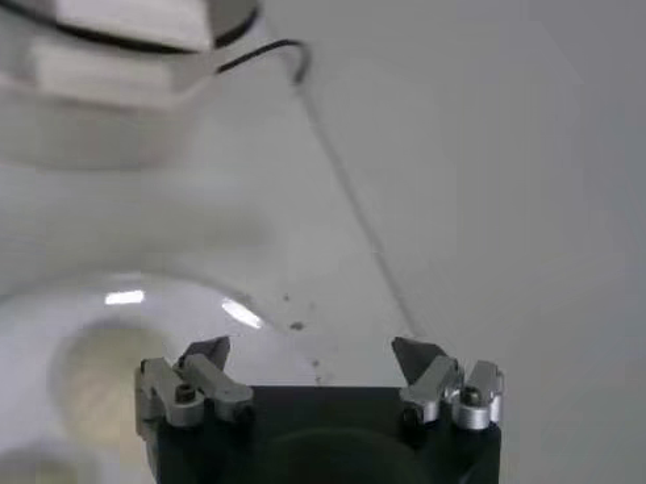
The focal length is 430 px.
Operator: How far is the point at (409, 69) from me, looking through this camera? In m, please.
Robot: Looks like 0.507 m.
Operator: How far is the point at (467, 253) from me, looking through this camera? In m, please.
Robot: Looks like 0.462 m.
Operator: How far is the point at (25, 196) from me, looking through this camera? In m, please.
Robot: Looks like 0.318 m.
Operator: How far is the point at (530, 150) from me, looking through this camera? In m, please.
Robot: Looks like 0.402 m.
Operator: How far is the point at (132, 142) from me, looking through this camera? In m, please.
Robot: Looks like 0.385 m.
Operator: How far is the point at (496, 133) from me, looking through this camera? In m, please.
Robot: Looks like 0.428 m.
